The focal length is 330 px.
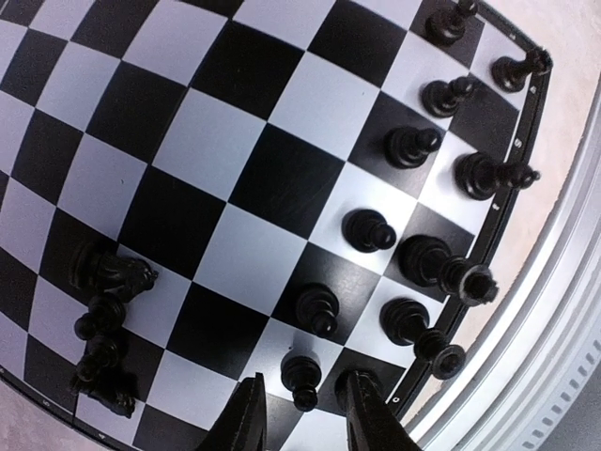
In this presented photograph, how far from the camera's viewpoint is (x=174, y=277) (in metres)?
0.115

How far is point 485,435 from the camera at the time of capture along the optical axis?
0.156 meters

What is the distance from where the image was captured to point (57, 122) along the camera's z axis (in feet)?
0.342

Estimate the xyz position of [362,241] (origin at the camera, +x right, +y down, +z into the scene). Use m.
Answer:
(0.021, 0.005, 0.113)

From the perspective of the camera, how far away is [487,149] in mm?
123

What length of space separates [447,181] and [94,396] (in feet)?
0.550

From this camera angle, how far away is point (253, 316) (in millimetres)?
119

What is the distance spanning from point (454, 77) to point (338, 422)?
0.155m

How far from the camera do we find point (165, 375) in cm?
11.8

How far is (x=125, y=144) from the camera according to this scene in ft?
0.356

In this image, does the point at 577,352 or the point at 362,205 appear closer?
the point at 362,205

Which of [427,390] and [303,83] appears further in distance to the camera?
[427,390]

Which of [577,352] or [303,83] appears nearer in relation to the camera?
[303,83]

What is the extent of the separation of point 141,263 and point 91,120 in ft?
0.194

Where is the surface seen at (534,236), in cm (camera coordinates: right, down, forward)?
(12.5, 0.6, 14.8)

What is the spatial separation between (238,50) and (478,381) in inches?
7.84

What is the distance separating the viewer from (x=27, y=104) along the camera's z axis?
10.1 centimetres
